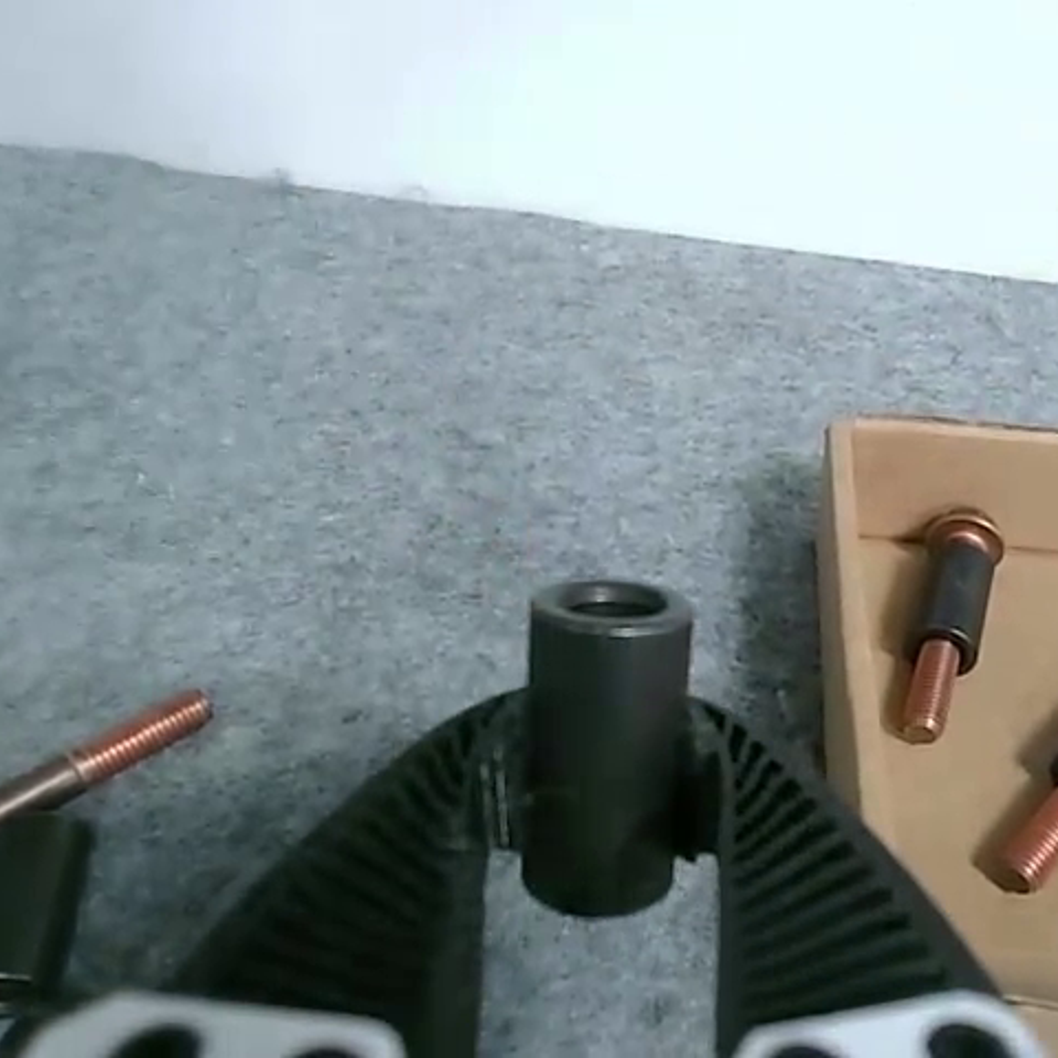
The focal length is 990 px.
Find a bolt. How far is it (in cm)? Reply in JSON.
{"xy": [964, 538], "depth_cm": 26.7}
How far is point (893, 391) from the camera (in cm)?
34.7
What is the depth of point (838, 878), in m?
0.09
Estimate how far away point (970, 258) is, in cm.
41.8
